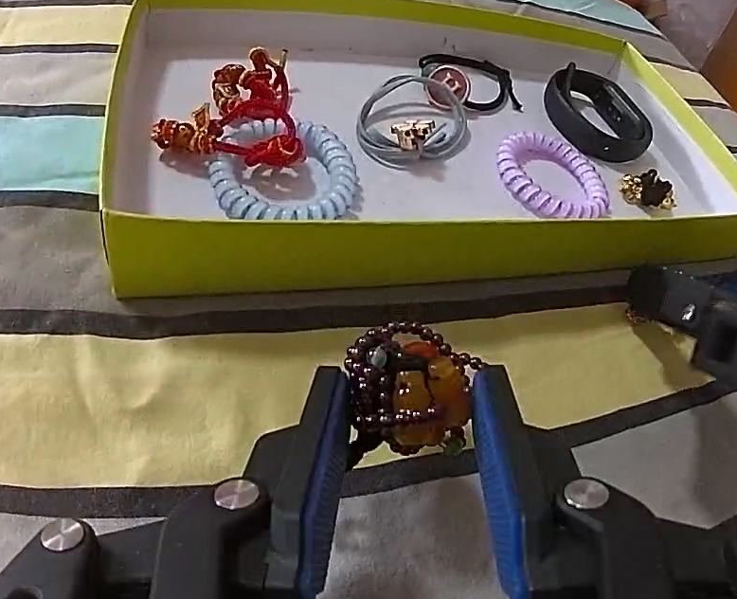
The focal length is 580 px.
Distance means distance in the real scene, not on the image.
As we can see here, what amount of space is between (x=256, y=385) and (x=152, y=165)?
0.094 meters

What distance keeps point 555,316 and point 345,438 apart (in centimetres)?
11.6

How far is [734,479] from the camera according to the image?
17.2 cm

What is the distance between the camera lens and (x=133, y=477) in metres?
0.134

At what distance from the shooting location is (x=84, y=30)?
0.242m

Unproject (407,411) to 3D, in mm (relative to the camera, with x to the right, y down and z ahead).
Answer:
(8, 23, 118)

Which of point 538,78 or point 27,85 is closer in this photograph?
point 27,85

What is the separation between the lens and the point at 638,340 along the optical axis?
203 mm

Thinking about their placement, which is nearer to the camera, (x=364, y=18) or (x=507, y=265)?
(x=507, y=265)

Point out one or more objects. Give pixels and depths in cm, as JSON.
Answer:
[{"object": "lime-green tray", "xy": [422, 257], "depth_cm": 18.0}]

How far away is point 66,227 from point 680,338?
230 millimetres

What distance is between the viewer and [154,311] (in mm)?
164

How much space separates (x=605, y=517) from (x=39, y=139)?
218mm

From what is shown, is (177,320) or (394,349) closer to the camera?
(394,349)

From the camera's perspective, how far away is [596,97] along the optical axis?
0.297 m

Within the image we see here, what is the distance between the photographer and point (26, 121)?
0.196 m

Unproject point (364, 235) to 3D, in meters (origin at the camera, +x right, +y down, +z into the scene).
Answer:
(-0.001, -0.018, 0.163)

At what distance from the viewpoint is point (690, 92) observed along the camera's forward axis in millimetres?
366
